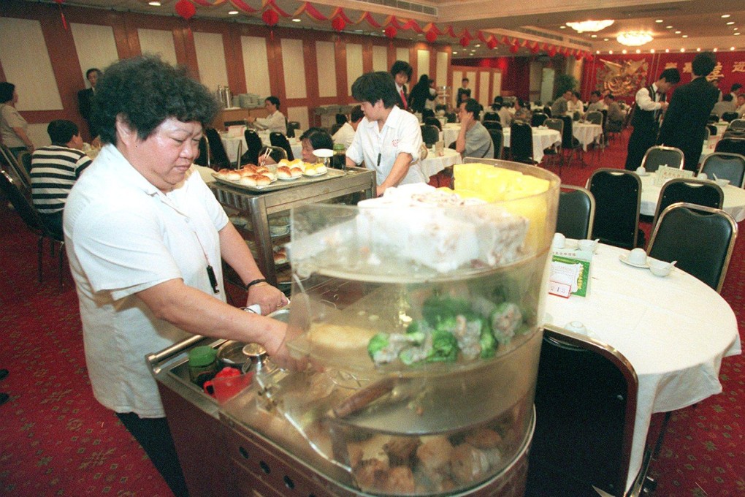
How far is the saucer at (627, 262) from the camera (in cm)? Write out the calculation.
Edge pixels: (618, 259), (648, 265)
Actual span ≈ 14.8 cm
Apparent span = sqrt((648 - 618)^2 + (265 - 259)^2) = 31 px
Focal length ≈ 410 px
Depth = focal length * actual span / apparent span = 410 * 14.8 / 31 = 195.7 cm
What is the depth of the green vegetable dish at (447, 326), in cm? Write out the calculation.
Edge pixels: (371, 338), (527, 325)
Actual span ≈ 29.3 cm
Apparent span = sqrt((527 - 371)^2 + (338 - 325)^2) = 157 px
Depth = focal length * actual span / apparent span = 410 * 29.3 / 157 = 76.5 cm
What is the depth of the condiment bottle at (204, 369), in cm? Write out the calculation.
Edge pixels: (201, 345), (202, 388)
Actual span ≈ 11.9 cm
Apparent span = sqrt((202 - 201)^2 + (388 - 345)^2) = 43 px
Depth = focal length * actual span / apparent span = 410 * 11.9 / 43 = 113.5 cm
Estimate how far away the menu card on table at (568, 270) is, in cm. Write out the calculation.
Edge pixels: (572, 249), (572, 294)
Actual span ≈ 19.2 cm
Apparent span = 294 - 249 = 45 px
Depth = focal length * actual span / apparent span = 410 * 19.2 / 45 = 174.9 cm
